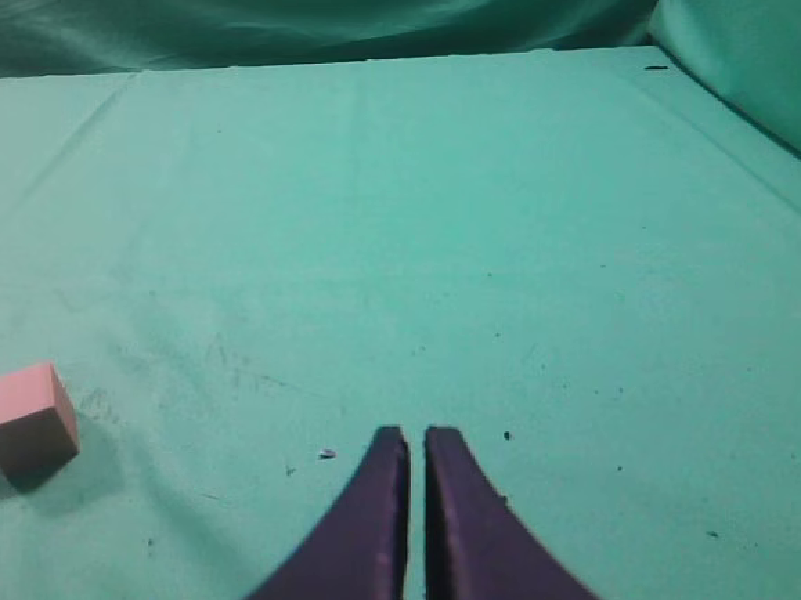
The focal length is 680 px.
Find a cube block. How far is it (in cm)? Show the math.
Position in the image: (25, 420)
Opposite edges: (9, 373), (39, 466)
Apparent size = √((39 - 9)² + (466 - 373)²) = 98 px
True size ≈ 4.3 cm
Distance from the camera = focal length · true size / apparent size = 680 · 4.3 / 98 = 29.8 cm
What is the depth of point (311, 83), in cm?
63.7
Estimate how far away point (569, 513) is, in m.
0.266
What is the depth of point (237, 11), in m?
0.675
